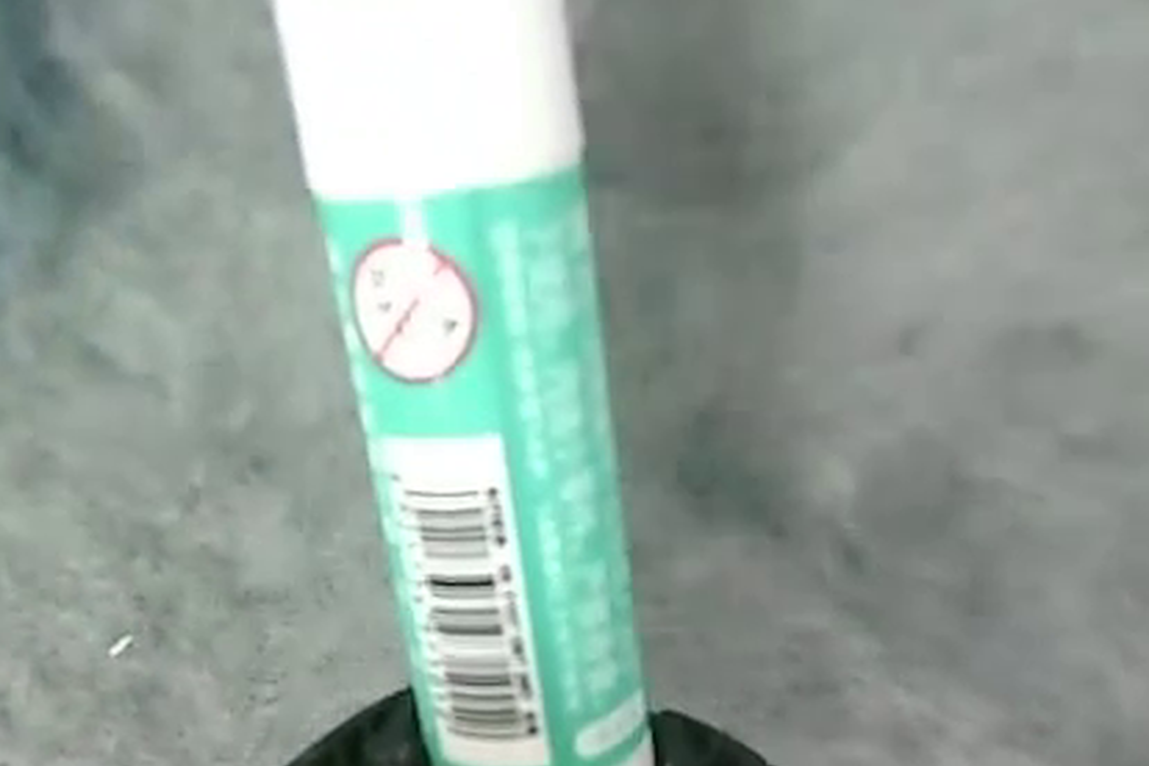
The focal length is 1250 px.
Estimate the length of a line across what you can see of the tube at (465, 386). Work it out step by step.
Actual size ≈ 2.0 cm
Edge pixels: (359, 400), (604, 370)
Size in pixels = √((604 - 359)² + (400 - 370)²) = 247 px
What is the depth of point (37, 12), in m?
0.119
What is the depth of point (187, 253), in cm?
12.7
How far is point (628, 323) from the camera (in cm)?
13.0
